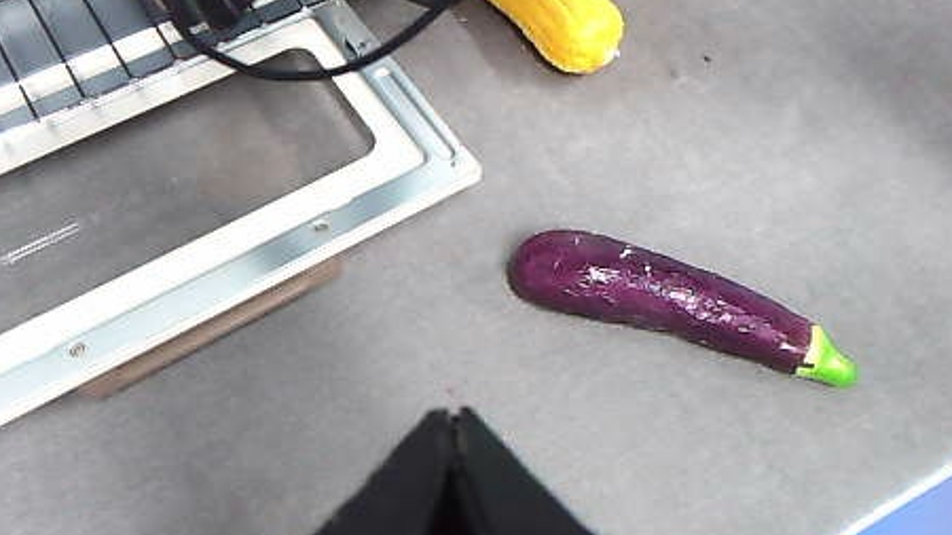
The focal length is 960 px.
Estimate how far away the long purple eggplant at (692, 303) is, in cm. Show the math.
Physical span ≈ 15.6 cm
Edges: (514, 255), (830, 341)
Span in pixels = √((830 − 514)² + (341 − 255)²) = 327 px
Distance = focal length × physical span ÷ span in pixels = 960 × 15.6 ÷ 327 = 45.8 cm
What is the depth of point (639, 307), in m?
0.46
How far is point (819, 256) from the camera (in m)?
0.51
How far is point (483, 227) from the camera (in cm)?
51.5
